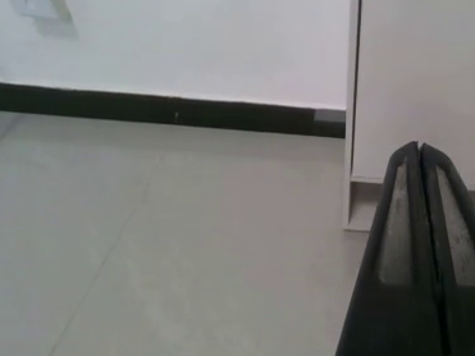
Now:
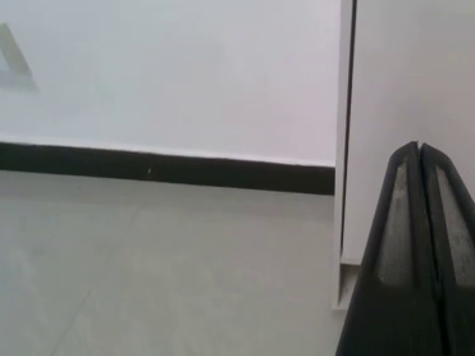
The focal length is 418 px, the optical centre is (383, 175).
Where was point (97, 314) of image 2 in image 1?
[140, 230]
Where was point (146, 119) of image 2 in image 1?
[174, 65]
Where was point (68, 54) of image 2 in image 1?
[107, 3]
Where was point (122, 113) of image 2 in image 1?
[153, 59]
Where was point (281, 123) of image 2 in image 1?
[295, 68]
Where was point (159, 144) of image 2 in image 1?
[185, 89]
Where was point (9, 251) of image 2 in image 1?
[58, 181]
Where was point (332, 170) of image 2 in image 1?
[341, 113]
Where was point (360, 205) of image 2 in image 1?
[369, 120]
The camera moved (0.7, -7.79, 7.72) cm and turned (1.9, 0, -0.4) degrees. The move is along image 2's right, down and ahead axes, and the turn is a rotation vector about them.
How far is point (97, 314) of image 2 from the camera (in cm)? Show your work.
In image 1: (140, 230)
Lens distortion: small
With the camera's turn undone = (140, 230) rotated by (-1.9, 0, 0.4) degrees = (138, 242)
Disparity in y = 242 - 314 = -72 px
Pixels from centre = 242 - 175 = 67 px
Depth = (focal length * move down - pixels from centre * move ahead) / disparity = (418 * (-7.79) - 67 * 7.72) / (-72) = (-3256.22 - 517.24) / (-72) = -3773.46 / (-72) = 52.4 cm
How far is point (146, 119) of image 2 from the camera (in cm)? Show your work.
In image 1: (174, 65)
Lens distortion: small
With the camera's turn undone = (174, 65) rotated by (-1.9, 0, 0.4) degrees = (176, 78)
Disparity in y = 78 - 119 = -41 px
Pixels from centre = 78 - 175 = -97 px
Depth = (focal length * move down - pixels from centre * move ahead) / disparity = (418 * (-7.79) - (-97) * 7.72) / (-41) = (-3256.22 - (-748.84)) / (-41) = -2507.38 / (-41) = 61.2 cm
